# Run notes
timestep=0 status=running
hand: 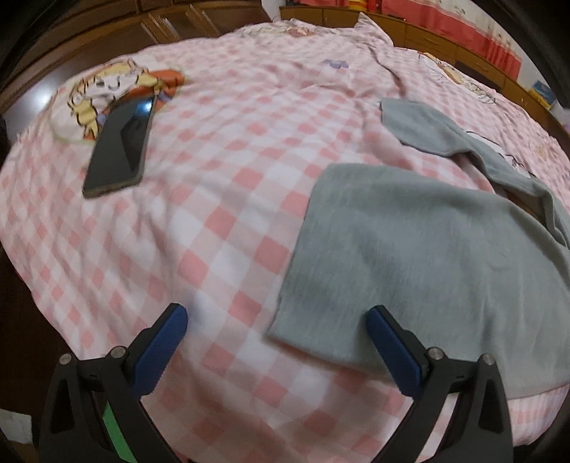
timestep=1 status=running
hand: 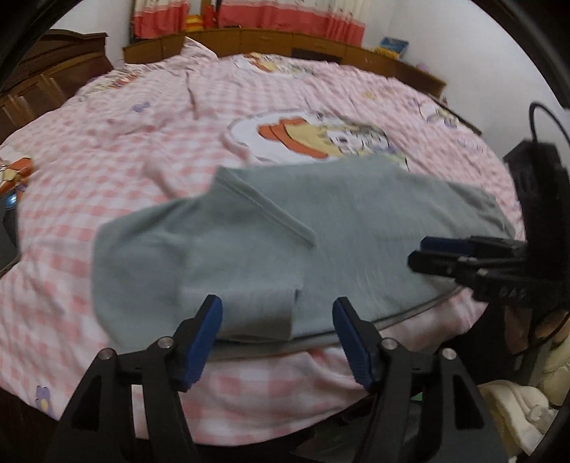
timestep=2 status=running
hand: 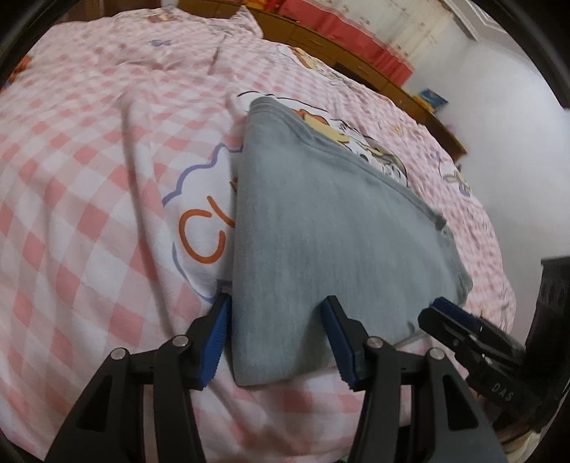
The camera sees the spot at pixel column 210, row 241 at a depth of 0.109 m.
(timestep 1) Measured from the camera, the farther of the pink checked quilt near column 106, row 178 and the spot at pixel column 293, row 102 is the spot at pixel column 293, row 102.
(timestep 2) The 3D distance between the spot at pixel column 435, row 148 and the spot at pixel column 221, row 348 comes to 0.979 m.
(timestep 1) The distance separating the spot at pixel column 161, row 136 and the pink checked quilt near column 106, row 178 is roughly 0.138 m.
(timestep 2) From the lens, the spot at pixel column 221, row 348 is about 0.085 m away.
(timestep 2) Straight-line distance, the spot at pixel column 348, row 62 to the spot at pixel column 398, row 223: 2.353 m.
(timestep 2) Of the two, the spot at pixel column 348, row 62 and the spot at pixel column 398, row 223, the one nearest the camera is the spot at pixel column 398, row 223.
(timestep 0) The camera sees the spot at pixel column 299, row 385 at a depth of 0.105 m.
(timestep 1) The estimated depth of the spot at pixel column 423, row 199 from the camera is 0.244 m.
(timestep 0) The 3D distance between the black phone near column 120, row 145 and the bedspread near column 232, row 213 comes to 0.186 m.
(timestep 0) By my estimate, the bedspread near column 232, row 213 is 0.131 m from the camera.
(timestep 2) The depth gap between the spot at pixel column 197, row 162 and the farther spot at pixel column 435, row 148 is 0.520 m.
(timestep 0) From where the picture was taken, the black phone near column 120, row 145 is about 0.185 m away.
